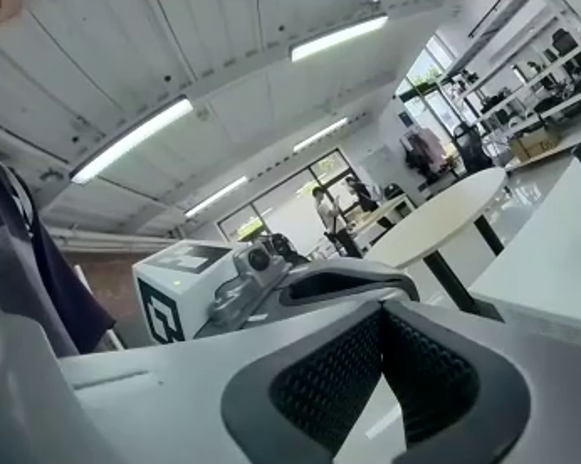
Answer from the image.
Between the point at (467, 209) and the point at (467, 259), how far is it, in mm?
The distance is about 1518 mm.
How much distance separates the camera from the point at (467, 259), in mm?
It's roughly 2056 mm from the lens.
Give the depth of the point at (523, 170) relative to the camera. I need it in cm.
244.6 cm, roughly.
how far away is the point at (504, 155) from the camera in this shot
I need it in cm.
Around 279.3 cm.
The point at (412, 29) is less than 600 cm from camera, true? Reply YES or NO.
YES.
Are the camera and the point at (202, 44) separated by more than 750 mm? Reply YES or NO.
YES.
